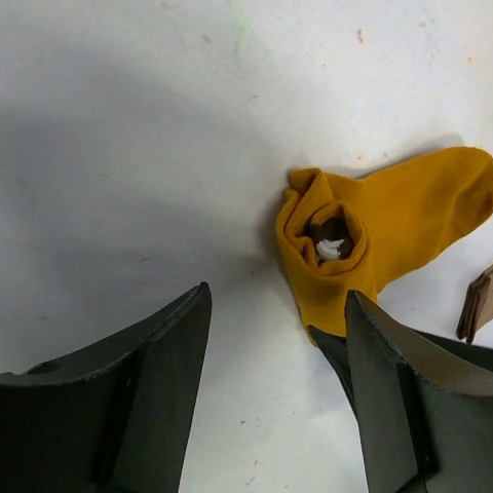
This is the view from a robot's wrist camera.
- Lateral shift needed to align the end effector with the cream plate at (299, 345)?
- I can't find the cream plate in this picture.
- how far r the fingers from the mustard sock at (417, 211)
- approx. 5.3 in
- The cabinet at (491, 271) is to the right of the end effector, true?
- No cabinet in view, so I can't say.
